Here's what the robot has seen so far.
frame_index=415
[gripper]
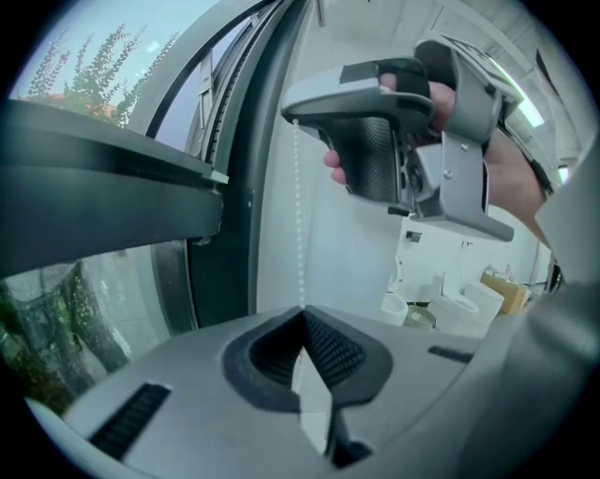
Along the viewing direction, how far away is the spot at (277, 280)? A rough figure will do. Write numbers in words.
Twenty-four centimetres.
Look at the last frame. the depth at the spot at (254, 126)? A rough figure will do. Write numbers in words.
Seventeen centimetres.
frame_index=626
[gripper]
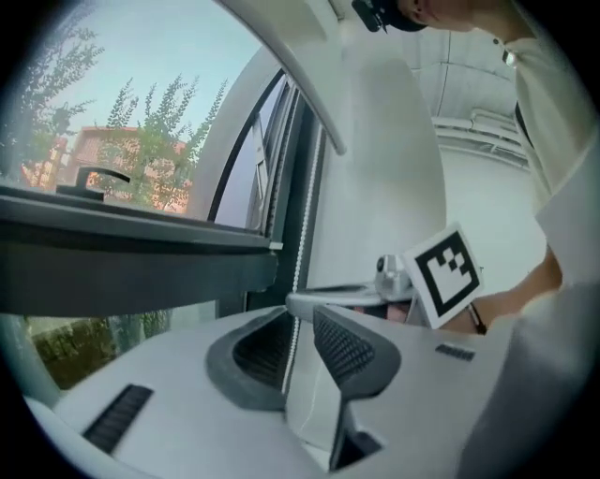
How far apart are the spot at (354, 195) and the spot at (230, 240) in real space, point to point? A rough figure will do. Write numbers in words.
Twenty-two centimetres.
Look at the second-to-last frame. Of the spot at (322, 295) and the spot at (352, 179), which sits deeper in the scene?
The spot at (322, 295).
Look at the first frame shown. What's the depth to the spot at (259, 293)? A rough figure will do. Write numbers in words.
Twenty-five centimetres.
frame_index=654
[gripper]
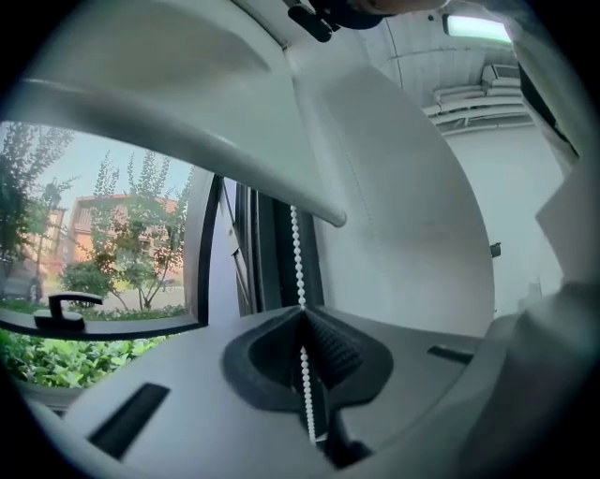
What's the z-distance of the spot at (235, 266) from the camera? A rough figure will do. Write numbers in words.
Twenty-two centimetres.
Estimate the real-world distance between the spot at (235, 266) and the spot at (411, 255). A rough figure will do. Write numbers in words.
Twenty-five centimetres.
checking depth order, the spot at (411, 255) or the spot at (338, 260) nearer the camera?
The spot at (411, 255).
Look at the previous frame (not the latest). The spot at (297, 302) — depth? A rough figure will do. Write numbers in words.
Fourteen centimetres.
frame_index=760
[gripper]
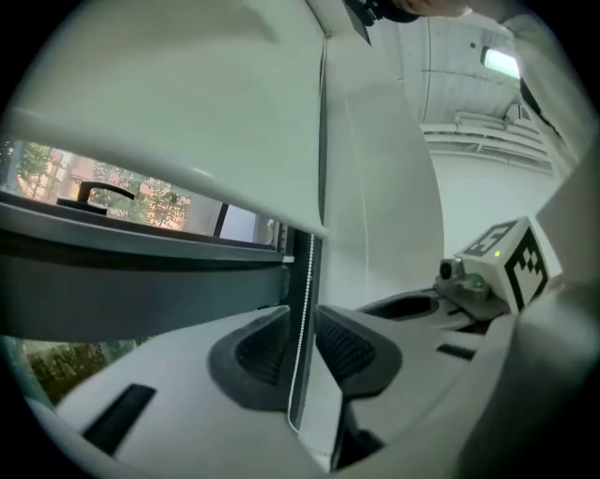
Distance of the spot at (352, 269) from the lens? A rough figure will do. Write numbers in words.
Twenty-five centimetres.
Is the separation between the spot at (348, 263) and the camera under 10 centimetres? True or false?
False.
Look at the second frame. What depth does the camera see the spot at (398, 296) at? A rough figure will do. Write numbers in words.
Nine centimetres.
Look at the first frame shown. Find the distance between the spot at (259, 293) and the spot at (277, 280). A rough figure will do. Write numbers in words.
Five centimetres.
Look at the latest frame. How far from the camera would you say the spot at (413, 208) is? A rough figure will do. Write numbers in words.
Twenty centimetres.
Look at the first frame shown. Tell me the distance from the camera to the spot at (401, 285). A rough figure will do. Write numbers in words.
One hundred fifty-eight centimetres.
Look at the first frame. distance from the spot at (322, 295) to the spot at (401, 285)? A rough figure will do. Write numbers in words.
One hundred ninety-three centimetres.
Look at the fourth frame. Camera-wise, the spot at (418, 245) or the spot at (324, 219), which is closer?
The spot at (418, 245).
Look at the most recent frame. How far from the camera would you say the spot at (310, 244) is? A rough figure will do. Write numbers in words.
Twenty-five centimetres.
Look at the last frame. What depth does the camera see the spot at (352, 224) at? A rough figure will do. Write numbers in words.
Twenty-six centimetres.
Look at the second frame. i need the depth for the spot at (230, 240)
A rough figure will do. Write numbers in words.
Sixteen centimetres.
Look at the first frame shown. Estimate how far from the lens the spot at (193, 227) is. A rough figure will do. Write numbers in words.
Fifteen centimetres.
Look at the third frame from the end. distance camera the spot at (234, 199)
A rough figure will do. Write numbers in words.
Thirty-six centimetres.
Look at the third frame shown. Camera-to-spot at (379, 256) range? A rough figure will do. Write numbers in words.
Sixteen centimetres.
